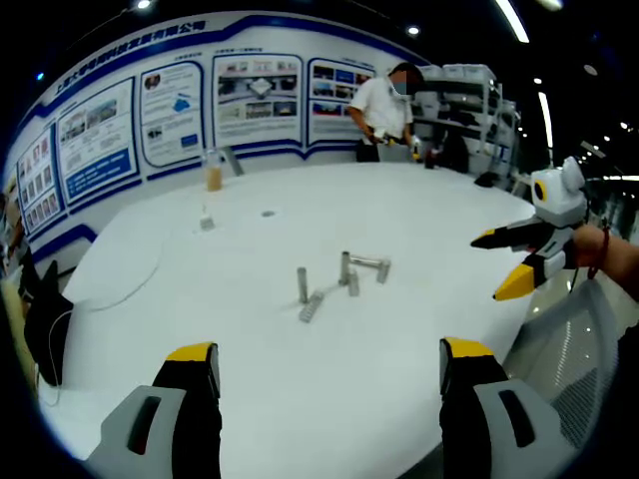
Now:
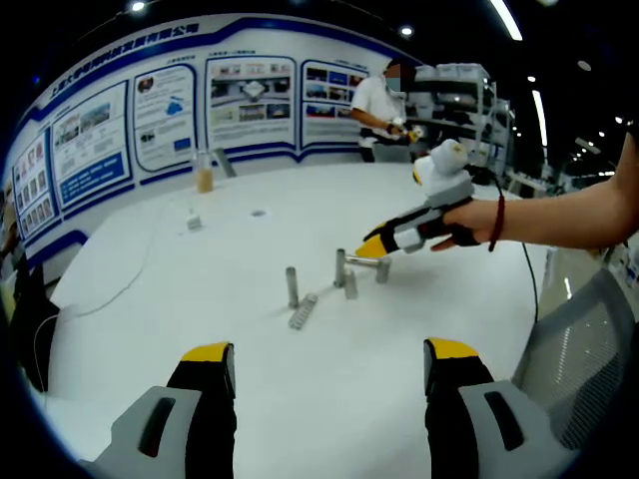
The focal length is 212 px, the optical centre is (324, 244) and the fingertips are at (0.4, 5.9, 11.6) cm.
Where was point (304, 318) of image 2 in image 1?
[312, 313]
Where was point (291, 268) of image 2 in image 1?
[301, 269]
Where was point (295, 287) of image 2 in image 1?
[304, 286]
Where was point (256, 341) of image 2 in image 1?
[265, 336]
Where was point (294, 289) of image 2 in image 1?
[303, 287]
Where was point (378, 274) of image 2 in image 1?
[379, 274]
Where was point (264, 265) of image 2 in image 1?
[275, 264]
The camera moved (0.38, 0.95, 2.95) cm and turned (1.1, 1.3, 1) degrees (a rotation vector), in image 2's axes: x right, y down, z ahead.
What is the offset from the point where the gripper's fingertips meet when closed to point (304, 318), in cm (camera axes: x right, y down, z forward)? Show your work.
In image 1: (312, 313)
Lens distortion: small
With the camera's turn undone = (312, 313) rotated by (-1.1, -1.3, -1) degrees = (308, 318)
Shift in x = 308 - 304 = 4 px, too small to triangulate
Depth: about 24.4 cm
Right of the camera: about -2.4 cm
Down from the camera: about 8.9 cm
From the fingertips = (right, down, depth) - fingertips = (-2.4, 8.9, 24.4) - (0.4, 5.9, 11.6) = (-2.8, 3.0, 12.8) cm
Would the fingertips close on that exact spot? no
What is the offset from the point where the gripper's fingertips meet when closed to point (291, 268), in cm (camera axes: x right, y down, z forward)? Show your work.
In image 1: (301, 269)
Lens distortion: small
With the camera's turn undone = (301, 269) rotated by (-1.1, -1.3, -1) degrees = (297, 274)
Shift in x = 297 - 291 = 6 px, too small to triangulate
Depth: about 23.8 cm
Right of the camera = (x - centre x) * depth / focal length = (291 - 324) * 23.8 / 212 = -3.7 cm
Down from the camera = (y - centre y) * depth / focal length = (268 - 244) * 23.8 / 212 = 2.7 cm
From the fingertips = (right, down, depth) - fingertips = (-3.7, 2.7, 23.8) - (0.4, 5.9, 11.6) = (-4.1, -3.2, 12.2) cm
Would the fingertips close on that exact spot? no
